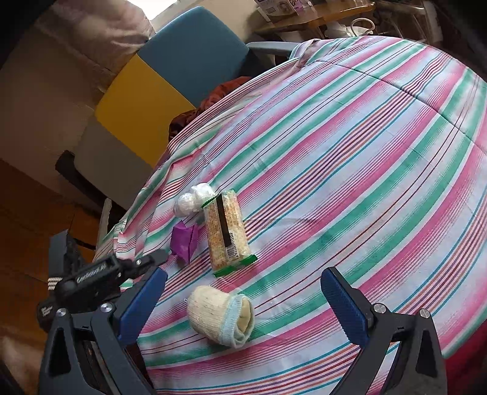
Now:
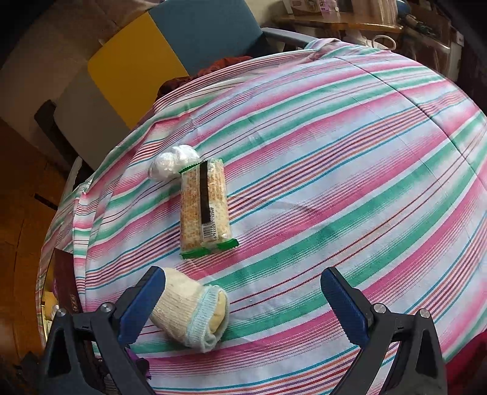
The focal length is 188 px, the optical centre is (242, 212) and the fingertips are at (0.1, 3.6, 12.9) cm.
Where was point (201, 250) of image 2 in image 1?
[228, 268]
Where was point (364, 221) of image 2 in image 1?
[358, 221]
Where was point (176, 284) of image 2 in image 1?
[210, 297]
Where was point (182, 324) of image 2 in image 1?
[216, 326]
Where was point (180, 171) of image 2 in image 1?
[202, 206]
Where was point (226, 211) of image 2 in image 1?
[243, 233]
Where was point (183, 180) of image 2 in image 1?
[205, 213]
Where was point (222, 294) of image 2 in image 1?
[245, 300]
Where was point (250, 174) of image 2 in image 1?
[259, 198]
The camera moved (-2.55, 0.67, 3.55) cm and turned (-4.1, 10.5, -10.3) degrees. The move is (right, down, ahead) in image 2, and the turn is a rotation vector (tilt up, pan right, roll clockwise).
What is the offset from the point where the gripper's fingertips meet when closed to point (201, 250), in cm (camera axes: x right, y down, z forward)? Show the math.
In image 1: (228, 268)
Lens distortion: too large to triangulate
Depth by eye ≈ 16.6 cm
Right of the camera ≈ -3.8 cm
Down from the camera ≈ 3.5 cm
From the fingertips = (right, down, depth) − fingertips = (-3.8, 3.5, 16.6) − (0.1, 3.6, 12.9) = (-3.9, -0.1, 3.7) cm
Between the fingers? no
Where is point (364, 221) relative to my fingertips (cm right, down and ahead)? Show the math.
In image 1: (358, 221)
Lens distortion: noticeable, but triangulation still works here
Corrected for the turn = (358, 221) rotated by (4.1, -10.5, 10.3) degrees = (313, 223)
Parallax in x = 313 − 364 = -51 px
Pixels from centre = 313 − 242 = 71 px
Depth = (focal length × move right − pixels from centre × move ahead) ÷ parallax = (188 × (-2.55) − 71 × 3.55) ÷ (-51) = (-479.4 − 252.05) ÷ (-51) = -731.45 ÷ (-51) = 14.3 cm
Right of the camera ≈ 11.0 cm
Down from the camera ≈ 0.7 cm
From the fingertips = (right, down, depth) − fingertips = (11.0, 0.7, 14.3) − (0.1, 3.6, 12.9) = (10.9, -2.9, 1.4) cm
Between the fingers? no
